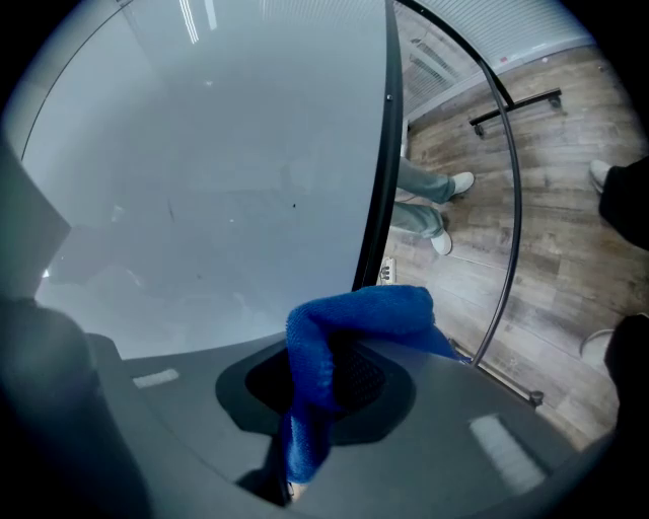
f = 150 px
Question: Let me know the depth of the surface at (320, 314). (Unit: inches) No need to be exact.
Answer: 3 in

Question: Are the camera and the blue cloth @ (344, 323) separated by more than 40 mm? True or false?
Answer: True

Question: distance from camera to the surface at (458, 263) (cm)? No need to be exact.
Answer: 67 cm

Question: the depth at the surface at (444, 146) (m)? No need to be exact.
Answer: 0.76 m

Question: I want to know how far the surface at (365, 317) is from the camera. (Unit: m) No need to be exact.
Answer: 0.08 m

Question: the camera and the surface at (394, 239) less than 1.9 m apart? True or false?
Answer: True

